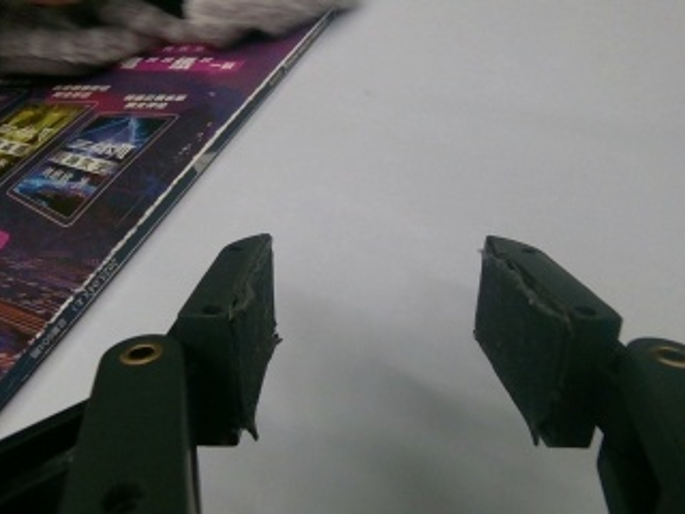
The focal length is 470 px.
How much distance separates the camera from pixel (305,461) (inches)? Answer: 4.5 in
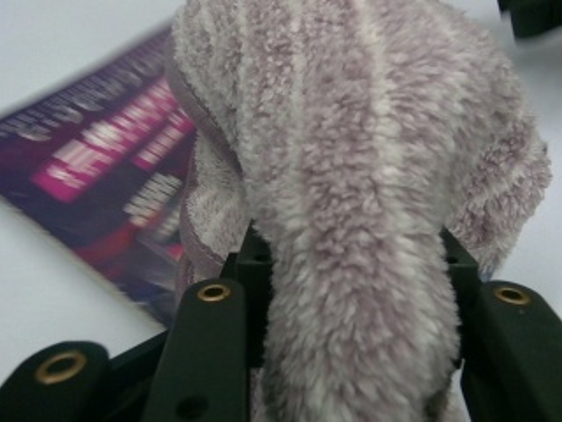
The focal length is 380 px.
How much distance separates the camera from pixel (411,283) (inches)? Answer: 2.6 in
